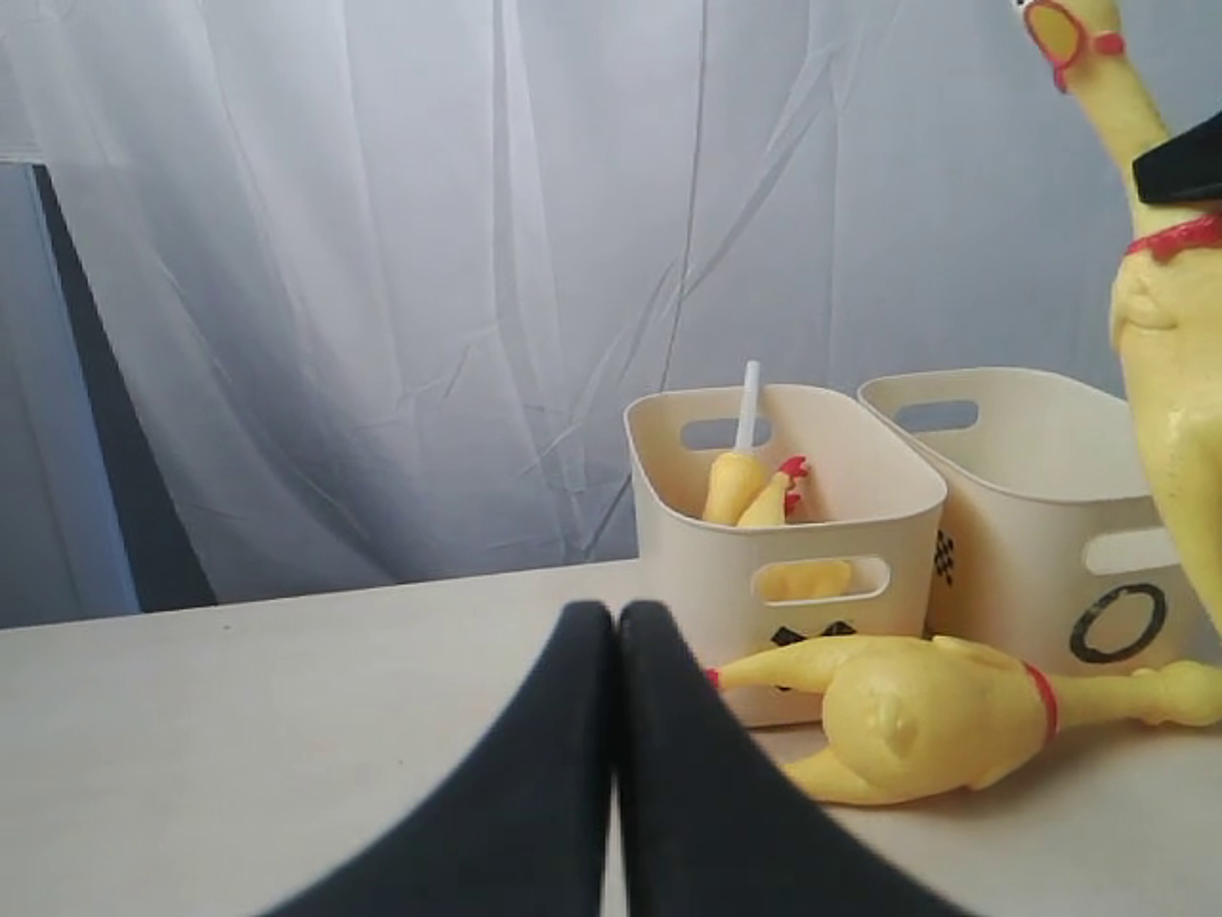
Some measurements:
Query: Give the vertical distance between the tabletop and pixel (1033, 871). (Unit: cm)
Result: 0.0 cm
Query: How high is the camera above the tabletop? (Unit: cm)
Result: 37.9 cm
